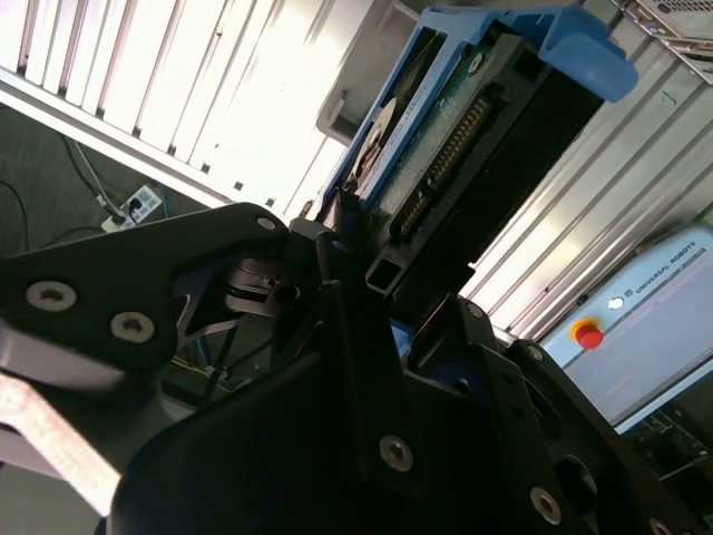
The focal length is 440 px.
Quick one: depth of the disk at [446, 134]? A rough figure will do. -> Approximately 0.12 meters.
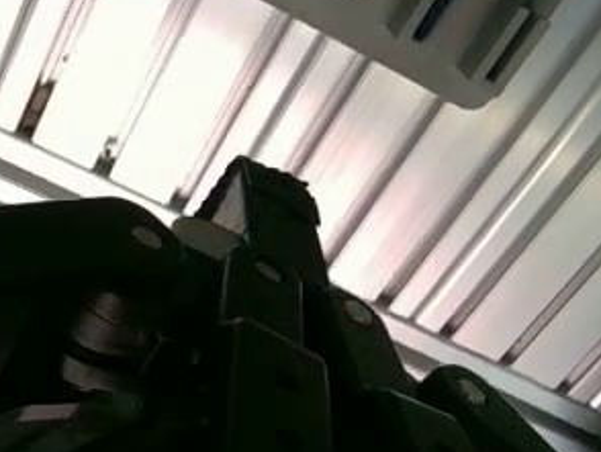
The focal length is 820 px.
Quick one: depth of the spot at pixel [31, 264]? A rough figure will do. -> Approximately 0.09 meters.
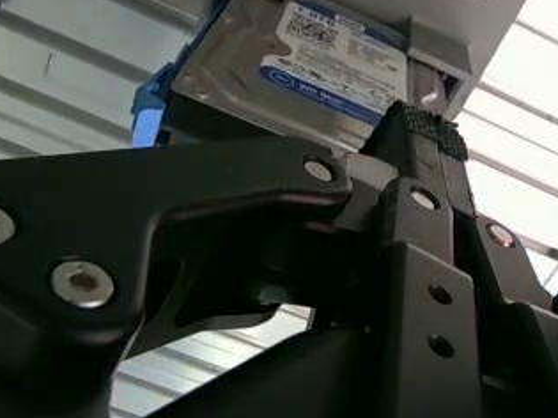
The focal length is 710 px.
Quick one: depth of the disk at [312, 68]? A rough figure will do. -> Approximately 0.27 meters.
